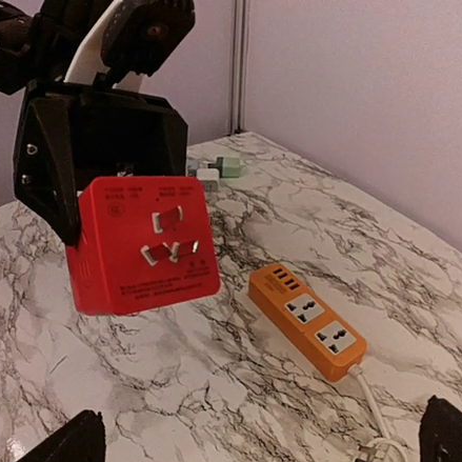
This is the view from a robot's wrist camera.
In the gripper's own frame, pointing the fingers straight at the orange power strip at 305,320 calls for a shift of 54mm right and 146mm down.
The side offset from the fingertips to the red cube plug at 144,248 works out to 49mm left.
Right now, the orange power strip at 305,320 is 291mm from the gripper tips.
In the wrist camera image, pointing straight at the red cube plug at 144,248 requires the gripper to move up.
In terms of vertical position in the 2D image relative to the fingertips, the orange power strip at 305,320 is further up.
